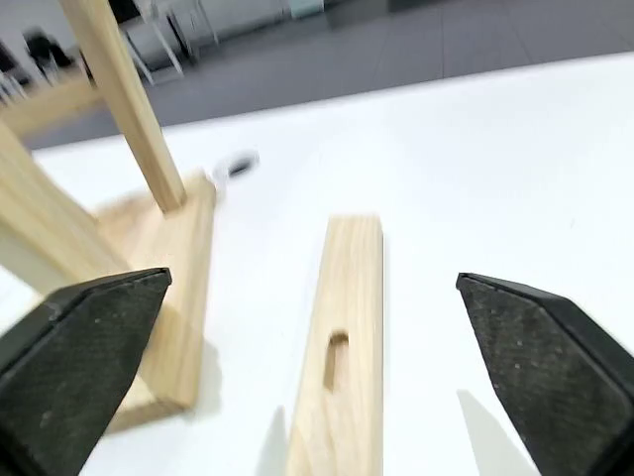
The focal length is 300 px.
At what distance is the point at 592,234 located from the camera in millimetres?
167

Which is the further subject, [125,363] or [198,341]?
[198,341]

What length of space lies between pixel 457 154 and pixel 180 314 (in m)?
0.234

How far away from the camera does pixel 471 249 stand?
180mm

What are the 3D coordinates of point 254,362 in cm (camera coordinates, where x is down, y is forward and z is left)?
(5.8, 16.5, 3.4)

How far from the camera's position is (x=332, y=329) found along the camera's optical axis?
15.1 cm

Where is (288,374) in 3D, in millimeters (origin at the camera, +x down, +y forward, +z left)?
(61, 156, 14)

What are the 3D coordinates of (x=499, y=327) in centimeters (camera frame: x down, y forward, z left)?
(1.8, 7.8, -4.7)

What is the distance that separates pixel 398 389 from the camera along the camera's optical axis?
0.453 ft

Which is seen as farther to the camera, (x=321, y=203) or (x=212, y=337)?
(x=321, y=203)

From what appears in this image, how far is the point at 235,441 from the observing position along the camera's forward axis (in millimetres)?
141

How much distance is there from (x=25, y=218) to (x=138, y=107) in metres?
0.112

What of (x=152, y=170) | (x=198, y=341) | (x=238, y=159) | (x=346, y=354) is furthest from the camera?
(x=238, y=159)

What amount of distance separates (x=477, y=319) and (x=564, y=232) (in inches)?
5.16

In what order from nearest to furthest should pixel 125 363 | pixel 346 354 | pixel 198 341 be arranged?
1. pixel 125 363
2. pixel 346 354
3. pixel 198 341

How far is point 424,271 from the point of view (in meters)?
0.177

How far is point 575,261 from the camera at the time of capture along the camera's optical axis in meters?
0.159

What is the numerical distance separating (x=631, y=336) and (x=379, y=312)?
0.354 ft

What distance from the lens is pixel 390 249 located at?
19.4 cm

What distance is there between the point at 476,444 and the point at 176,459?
0.434 feet

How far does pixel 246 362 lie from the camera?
0.547 feet

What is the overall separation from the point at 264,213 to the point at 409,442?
0.628ft

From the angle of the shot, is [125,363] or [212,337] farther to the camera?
[212,337]
